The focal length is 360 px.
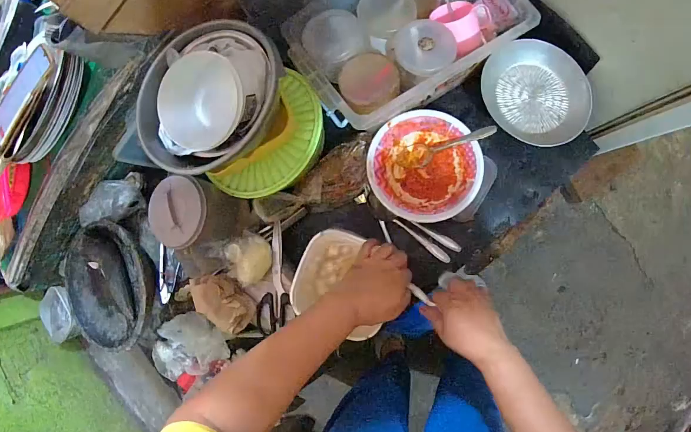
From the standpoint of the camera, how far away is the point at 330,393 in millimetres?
1139

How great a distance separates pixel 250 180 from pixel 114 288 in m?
0.324

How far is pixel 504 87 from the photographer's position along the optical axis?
52.9 centimetres

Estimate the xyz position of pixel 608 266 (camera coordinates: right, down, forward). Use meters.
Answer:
(0.928, 0.155, 1.035)

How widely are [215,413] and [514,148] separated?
0.574m

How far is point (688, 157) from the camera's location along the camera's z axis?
945 mm

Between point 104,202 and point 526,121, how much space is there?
0.729m

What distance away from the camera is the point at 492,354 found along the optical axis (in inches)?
16.13

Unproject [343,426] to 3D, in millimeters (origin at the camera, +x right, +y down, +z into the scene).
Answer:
(-13, 391, 600)

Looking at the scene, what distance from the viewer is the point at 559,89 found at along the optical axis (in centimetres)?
50.8

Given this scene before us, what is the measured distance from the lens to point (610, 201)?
103.0 centimetres

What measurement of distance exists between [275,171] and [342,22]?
258 millimetres

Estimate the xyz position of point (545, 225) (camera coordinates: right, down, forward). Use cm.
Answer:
(66.9, 1.7, 109.2)

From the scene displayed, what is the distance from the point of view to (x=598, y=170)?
1022 millimetres

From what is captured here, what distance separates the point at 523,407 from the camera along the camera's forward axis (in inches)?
13.94

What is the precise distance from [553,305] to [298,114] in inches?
41.67

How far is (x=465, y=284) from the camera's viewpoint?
0.492m

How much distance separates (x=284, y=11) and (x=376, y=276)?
0.420 metres
